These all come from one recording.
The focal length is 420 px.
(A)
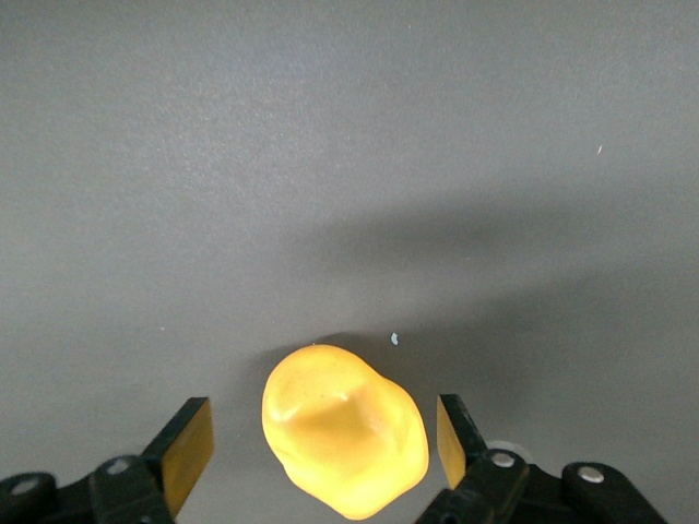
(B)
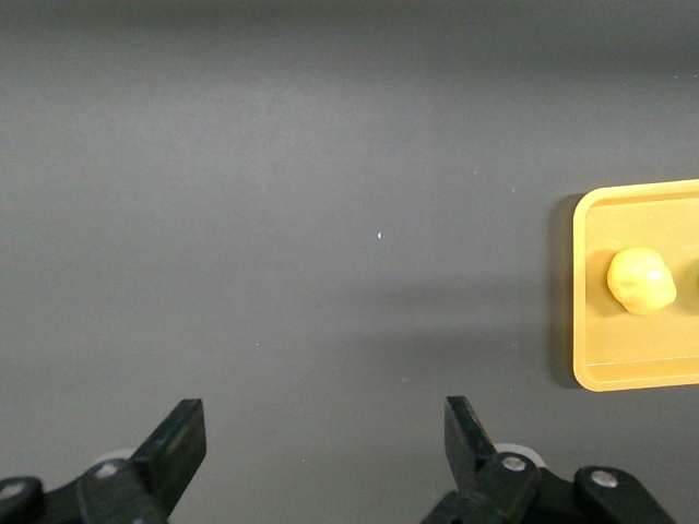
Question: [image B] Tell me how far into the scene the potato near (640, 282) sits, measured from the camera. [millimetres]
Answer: Roughly 503 mm.

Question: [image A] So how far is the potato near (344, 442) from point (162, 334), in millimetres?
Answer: Close to 117 mm.

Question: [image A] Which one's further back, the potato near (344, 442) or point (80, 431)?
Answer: Point (80, 431) lies farther out.

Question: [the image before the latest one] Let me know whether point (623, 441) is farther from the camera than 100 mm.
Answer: yes

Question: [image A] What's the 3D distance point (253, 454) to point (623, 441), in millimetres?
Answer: 213 mm

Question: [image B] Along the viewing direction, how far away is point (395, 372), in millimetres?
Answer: The camera is 577 mm from point (395, 372).

